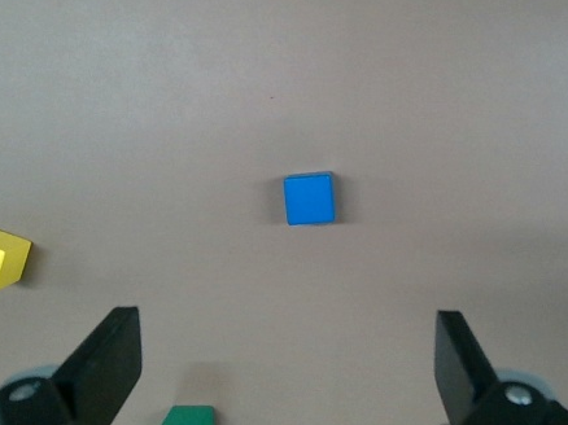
Prompt: What's the distance from the claw tips to the blue block located at (307, 198) (m)? Round it.
Response: 0.36 m.

